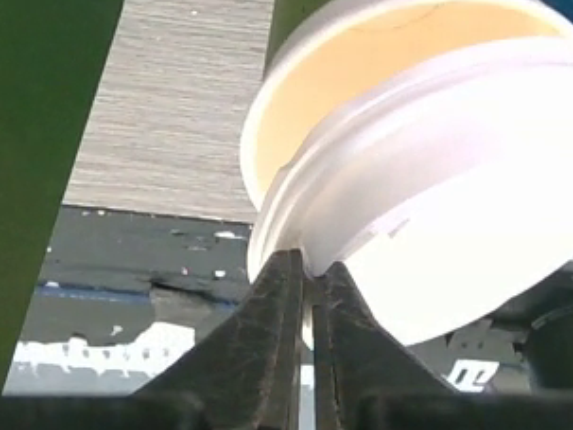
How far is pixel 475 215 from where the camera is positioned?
156mm

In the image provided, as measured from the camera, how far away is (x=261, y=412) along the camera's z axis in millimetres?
75

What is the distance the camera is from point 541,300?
0.374m

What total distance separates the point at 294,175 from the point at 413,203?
0.083 ft

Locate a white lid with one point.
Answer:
[469, 201]

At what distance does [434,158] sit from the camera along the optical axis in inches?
5.05

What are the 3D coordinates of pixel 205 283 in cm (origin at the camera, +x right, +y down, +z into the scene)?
(-4.1, 3.5, 38.3)

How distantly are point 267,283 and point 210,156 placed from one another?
0.665ft

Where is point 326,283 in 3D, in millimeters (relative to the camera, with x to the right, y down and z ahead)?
(7, 11, 126)

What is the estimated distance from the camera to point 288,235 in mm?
145

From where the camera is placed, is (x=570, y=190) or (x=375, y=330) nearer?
(x=375, y=330)

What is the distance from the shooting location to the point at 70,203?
1.132 feet

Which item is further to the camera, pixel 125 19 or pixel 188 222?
pixel 188 222

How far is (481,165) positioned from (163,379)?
2.68 inches

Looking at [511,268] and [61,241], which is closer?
[511,268]

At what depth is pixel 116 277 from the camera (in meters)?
0.381

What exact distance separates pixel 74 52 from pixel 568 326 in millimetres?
271

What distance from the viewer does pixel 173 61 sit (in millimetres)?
289
